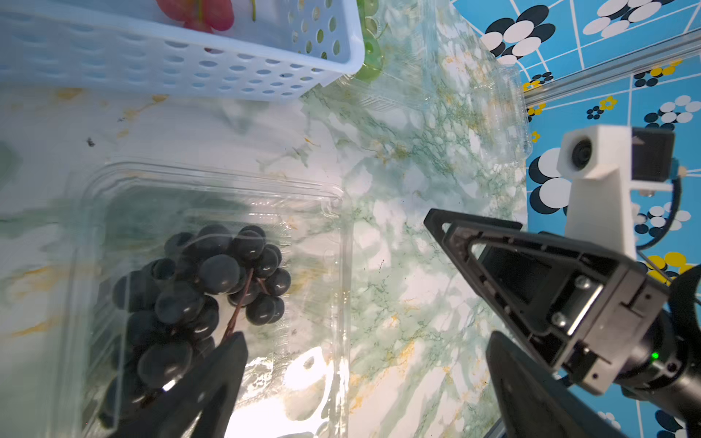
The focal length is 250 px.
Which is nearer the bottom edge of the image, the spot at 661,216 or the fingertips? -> The fingertips.
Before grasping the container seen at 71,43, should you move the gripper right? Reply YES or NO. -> NO.
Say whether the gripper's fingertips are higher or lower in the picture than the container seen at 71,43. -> Lower.
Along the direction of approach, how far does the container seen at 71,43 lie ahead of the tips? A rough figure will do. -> About 0.05 metres.
